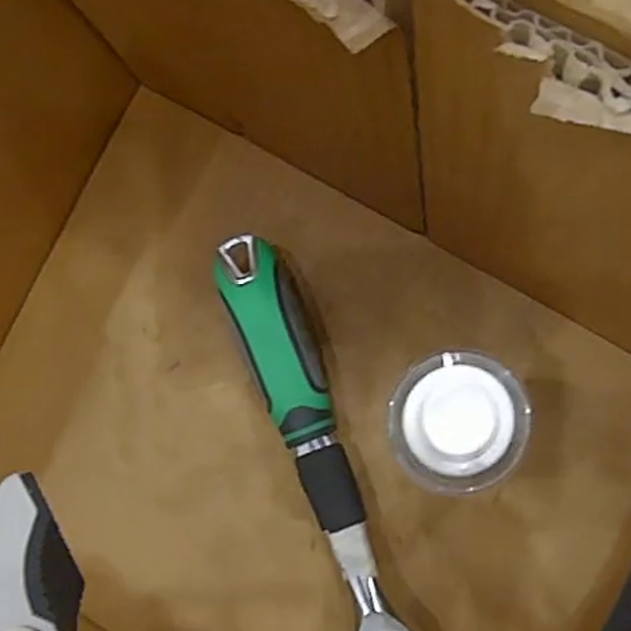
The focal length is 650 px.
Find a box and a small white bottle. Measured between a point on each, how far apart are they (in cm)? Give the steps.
Box: at (10, 24), depth ~ 20.7 cm
Small white bottle: at (456, 411), depth ~ 22.3 cm
Gap in the image plane ~ 19.8 cm
Depth gap = 22.3 - 20.7 = 1.6 cm
Total distance = sqrt(gap in the image plane**2 + depth gap**2) = sqrt(19.8**2 + 1.6**2) = 19.9 cm
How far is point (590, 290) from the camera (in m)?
0.219
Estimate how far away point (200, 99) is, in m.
0.255
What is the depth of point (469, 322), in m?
0.266
